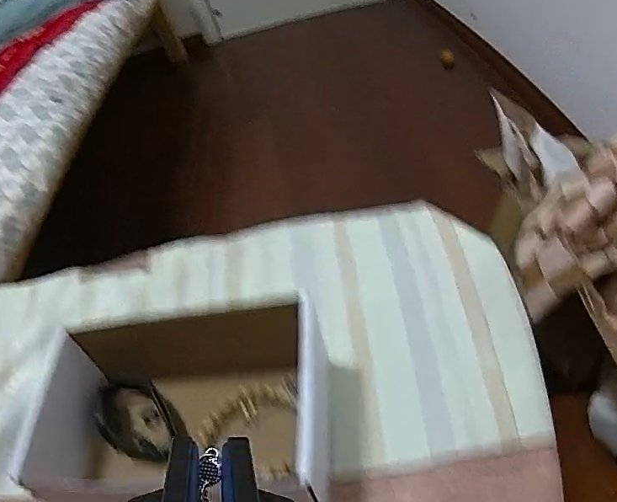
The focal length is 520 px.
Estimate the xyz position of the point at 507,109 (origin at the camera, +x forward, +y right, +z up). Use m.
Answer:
(0.886, 0.373, 0.265)

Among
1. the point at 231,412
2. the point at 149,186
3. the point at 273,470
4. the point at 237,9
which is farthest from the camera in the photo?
the point at 237,9

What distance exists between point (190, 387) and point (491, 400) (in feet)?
0.690

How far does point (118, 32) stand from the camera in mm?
1301

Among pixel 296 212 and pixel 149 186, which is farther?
pixel 149 186

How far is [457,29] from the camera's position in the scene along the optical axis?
171.6cm

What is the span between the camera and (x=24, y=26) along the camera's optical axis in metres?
1.509

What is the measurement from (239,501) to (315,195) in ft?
3.822

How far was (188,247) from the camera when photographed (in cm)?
47.3

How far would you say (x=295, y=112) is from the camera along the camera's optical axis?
1.565 metres

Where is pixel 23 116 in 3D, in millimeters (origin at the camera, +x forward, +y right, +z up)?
(846, -518, 269)

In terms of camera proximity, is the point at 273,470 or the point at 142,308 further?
the point at 142,308

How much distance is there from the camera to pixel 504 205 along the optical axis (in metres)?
0.831

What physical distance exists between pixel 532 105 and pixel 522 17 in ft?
0.816

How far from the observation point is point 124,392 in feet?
1.181

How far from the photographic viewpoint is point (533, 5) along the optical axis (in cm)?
111.1

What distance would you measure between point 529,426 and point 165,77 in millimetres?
2096

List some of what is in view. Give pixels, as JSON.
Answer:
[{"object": "thin silver chain", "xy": [206, 482]}]
